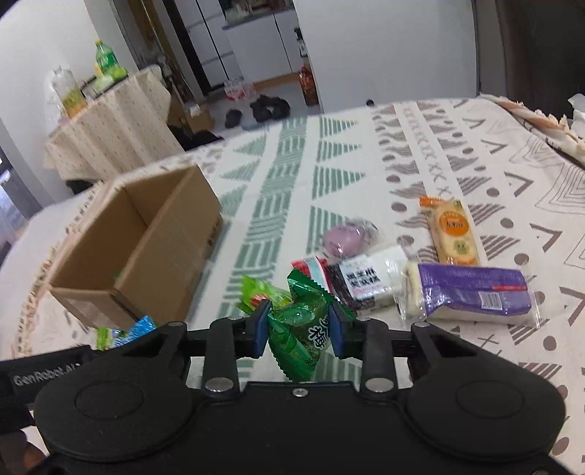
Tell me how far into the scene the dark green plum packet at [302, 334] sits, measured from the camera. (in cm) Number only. 12.0
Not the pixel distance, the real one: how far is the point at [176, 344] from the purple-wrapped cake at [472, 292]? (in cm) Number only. 18.3
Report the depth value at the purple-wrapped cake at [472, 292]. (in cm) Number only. 16.3
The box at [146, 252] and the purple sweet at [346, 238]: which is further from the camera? purple sweet
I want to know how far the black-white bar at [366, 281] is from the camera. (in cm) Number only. 21.9
